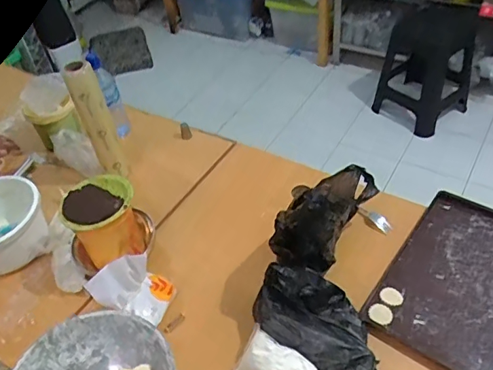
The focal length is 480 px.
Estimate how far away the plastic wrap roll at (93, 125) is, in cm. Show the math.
Edge pixels: (73, 61), (120, 175)
Actual span ~ 28.0 cm
Span in the image = sqrt((120 - 73)**2 + (175 - 61)**2) = 123 px
Distance from the camera = focal length * actual span / span in the image = 480 * 28.0 / 123 = 109.3 cm
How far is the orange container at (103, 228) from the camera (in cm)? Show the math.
Edge pixels: (88, 178), (118, 258)
Actual span ~ 17.0 cm
Span in the image = sqrt((118 - 88)**2 + (258 - 178)**2) = 85 px
Distance from the camera = focal length * actual span / span in the image = 480 * 17.0 / 85 = 96.0 cm
